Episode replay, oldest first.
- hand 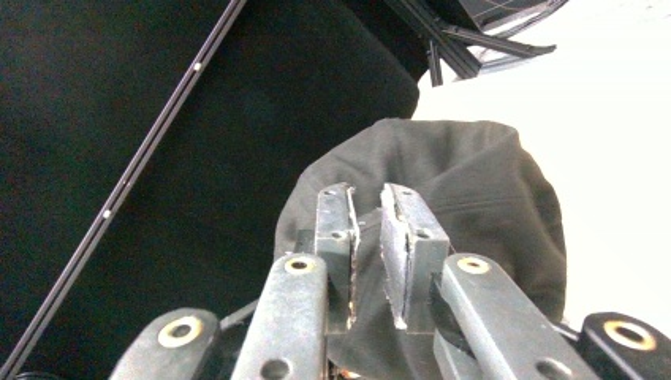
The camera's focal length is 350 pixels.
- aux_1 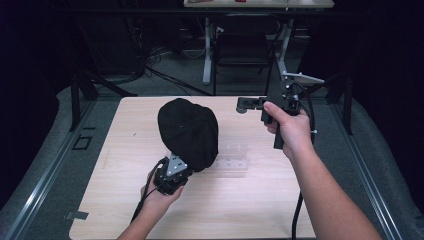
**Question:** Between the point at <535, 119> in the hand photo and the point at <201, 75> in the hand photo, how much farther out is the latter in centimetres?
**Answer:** 70.4

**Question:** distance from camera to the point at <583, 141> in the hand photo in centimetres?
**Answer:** 40.0

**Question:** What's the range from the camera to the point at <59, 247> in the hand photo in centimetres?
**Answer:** 104.3

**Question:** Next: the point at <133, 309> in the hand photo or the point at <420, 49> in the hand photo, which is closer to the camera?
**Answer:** point at <133, 309> in the hand photo

